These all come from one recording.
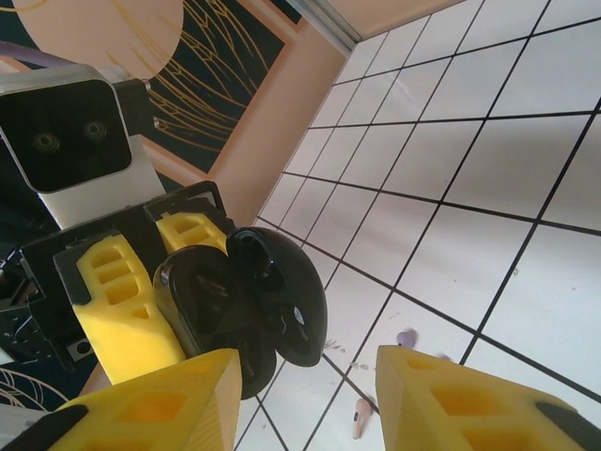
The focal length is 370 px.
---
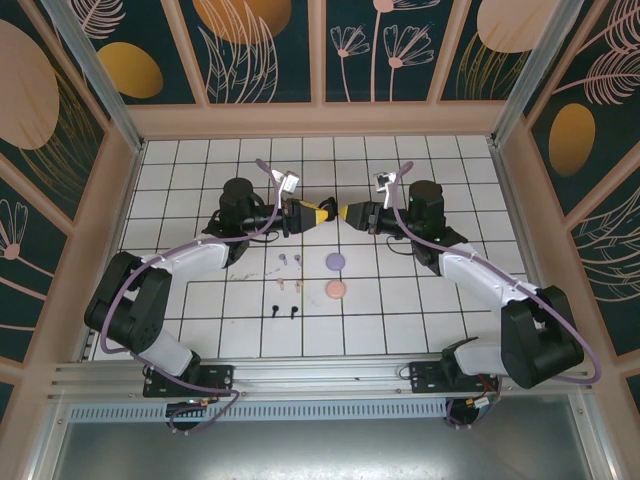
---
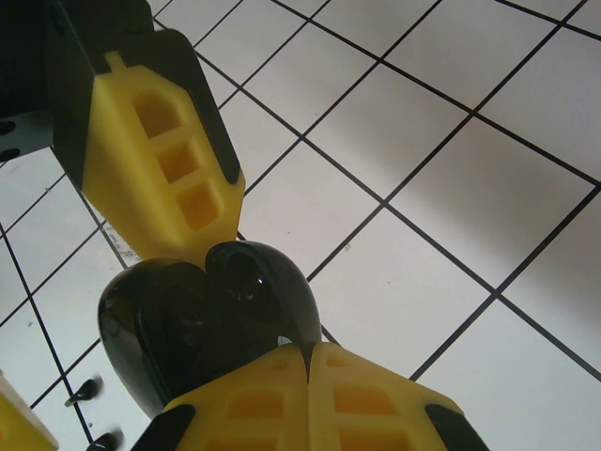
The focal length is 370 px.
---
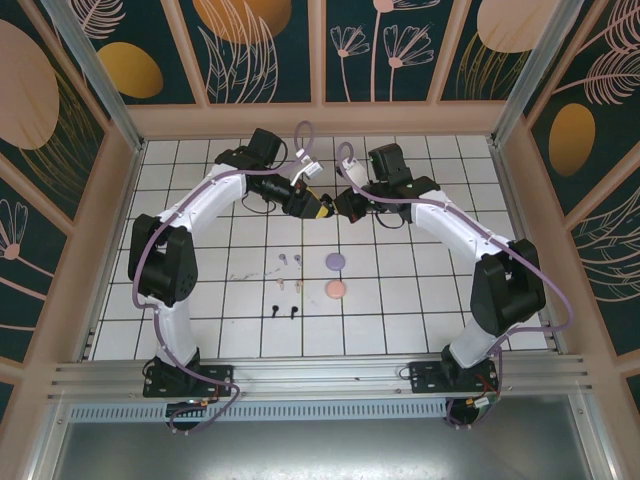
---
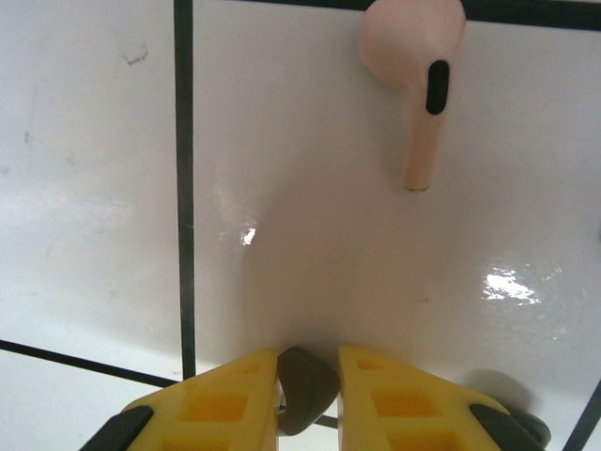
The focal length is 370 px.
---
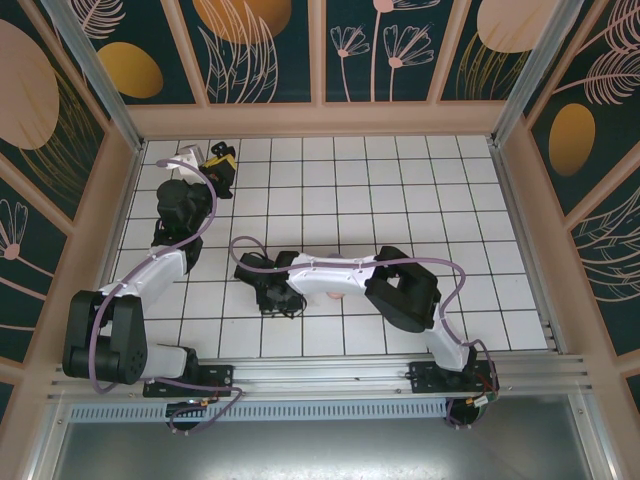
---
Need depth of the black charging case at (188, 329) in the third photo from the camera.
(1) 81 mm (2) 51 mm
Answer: 1
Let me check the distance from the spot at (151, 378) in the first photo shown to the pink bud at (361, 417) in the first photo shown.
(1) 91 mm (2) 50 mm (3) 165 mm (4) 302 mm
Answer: 4
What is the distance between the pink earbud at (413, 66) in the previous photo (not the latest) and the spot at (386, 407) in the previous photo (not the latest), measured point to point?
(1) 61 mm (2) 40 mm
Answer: 1
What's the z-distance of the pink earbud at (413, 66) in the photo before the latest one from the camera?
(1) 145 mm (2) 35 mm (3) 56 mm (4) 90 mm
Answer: 3
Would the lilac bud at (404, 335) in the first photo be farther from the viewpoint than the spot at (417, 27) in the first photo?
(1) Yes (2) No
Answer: 2
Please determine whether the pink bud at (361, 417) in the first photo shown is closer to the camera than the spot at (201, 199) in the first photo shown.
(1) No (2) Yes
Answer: 1
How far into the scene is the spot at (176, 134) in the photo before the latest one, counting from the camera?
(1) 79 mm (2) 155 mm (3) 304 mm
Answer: 1
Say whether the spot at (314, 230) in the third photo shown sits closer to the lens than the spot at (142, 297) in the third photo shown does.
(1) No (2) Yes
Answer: 1
